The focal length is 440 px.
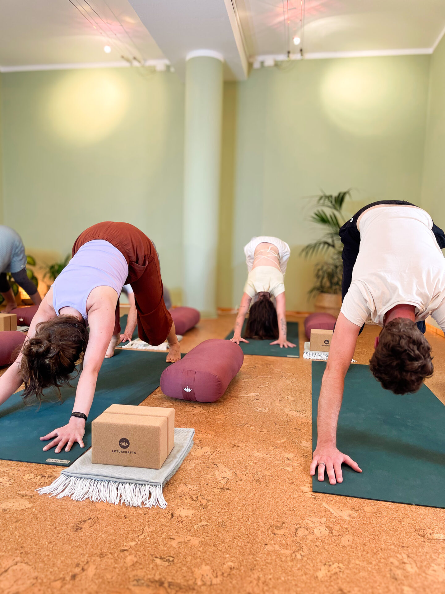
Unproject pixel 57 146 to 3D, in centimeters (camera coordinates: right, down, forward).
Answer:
(-234, -213, 618)

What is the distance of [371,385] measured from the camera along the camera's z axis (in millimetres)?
2729

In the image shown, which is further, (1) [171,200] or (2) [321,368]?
(1) [171,200]

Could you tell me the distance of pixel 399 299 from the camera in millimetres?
1478

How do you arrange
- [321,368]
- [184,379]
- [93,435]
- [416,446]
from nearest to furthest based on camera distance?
[93,435]
[416,446]
[184,379]
[321,368]

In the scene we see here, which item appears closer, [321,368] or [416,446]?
[416,446]

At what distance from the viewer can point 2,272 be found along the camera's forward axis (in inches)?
163

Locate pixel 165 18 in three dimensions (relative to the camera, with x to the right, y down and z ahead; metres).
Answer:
(-0.54, -2.66, 4.18)

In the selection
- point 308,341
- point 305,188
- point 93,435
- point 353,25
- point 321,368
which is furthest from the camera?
point 305,188

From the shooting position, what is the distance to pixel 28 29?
4.98m

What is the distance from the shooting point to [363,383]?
9.05 feet

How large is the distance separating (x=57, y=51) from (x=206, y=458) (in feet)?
19.0

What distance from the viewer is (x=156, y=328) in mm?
2625

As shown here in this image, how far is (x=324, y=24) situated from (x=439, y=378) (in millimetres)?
4017

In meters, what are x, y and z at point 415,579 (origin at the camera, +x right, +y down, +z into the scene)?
(0.50, 0.74, 1.14)

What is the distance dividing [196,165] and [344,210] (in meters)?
1.98

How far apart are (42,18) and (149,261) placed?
4.02m

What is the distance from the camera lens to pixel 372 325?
16.9 ft

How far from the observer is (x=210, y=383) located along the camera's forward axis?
7.46ft

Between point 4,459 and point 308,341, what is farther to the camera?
point 308,341

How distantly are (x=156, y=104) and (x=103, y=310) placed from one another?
489 centimetres

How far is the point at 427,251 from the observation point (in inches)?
61.9

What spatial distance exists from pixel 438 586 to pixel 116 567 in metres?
0.84
